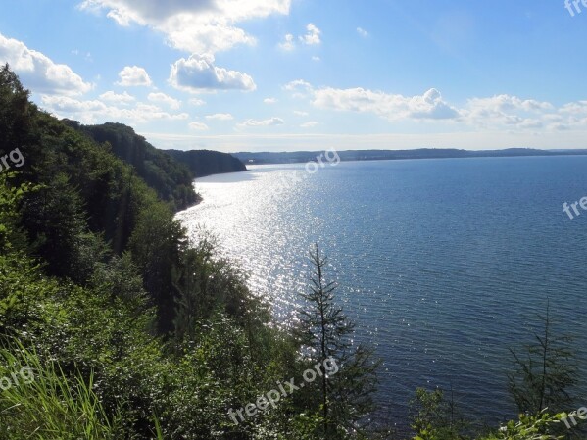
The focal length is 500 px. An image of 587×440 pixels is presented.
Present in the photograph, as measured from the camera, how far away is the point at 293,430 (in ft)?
31.0

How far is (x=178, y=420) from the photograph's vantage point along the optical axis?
26.3ft

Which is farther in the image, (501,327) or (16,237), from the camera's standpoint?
(501,327)

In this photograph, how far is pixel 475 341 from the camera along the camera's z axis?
34.6 m

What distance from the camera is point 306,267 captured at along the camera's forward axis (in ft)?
192

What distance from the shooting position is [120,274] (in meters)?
31.7

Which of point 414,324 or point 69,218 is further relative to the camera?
point 414,324

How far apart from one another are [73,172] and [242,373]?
37175mm

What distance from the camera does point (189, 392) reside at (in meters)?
8.63

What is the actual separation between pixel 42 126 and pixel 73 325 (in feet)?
114

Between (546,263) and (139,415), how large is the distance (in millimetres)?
51641

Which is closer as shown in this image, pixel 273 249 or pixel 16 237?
pixel 16 237

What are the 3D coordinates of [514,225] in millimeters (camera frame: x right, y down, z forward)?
(33235, 893, 74013)

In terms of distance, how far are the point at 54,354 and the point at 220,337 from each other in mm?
5383

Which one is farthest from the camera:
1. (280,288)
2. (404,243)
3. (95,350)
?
(404,243)

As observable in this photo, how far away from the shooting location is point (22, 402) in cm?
617

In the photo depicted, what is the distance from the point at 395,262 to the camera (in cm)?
5590

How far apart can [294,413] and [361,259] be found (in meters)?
45.5

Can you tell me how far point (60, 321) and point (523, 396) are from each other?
14.3 metres

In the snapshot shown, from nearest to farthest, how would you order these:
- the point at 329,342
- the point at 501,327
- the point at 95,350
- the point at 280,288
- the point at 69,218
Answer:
1. the point at 95,350
2. the point at 329,342
3. the point at 69,218
4. the point at 501,327
5. the point at 280,288

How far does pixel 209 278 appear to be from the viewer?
39392 millimetres

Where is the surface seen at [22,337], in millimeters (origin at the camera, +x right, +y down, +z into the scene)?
(-4722, 2050, 8878)

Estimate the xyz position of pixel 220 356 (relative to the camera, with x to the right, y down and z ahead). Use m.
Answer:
(-1.83, 3.46, 12.77)
